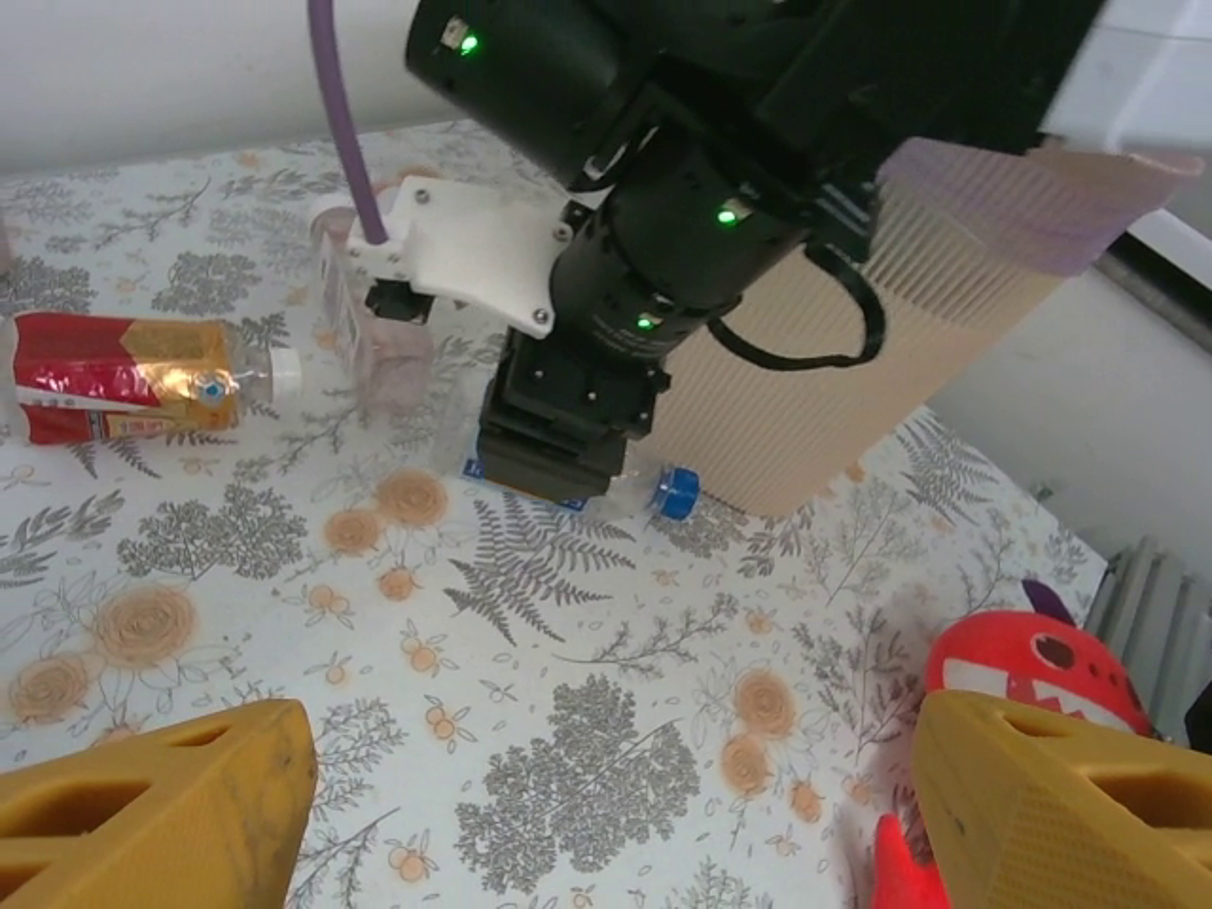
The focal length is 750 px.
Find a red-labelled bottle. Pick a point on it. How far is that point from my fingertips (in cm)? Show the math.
Where the fingertips would meet: pixel (613, 732), depth: about 9.3 cm
Red-labelled bottle: pixel (124, 375), depth: about 35.6 cm
Ahead = object depth - fingertip depth = 35.6 - 9.3 = 26.3 cm
Right of the fingertips: about -23.0 cm
Down from the fingertips: about -7.3 cm
Distance = sqrt(ahead^2 + right^2 + down^2) = sqrt(26.3^2 + (-23.0)^2 + (-7.3)^2) = 35.7 cm
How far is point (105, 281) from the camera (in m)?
0.453
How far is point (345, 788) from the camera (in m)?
0.330
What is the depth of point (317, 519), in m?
0.405
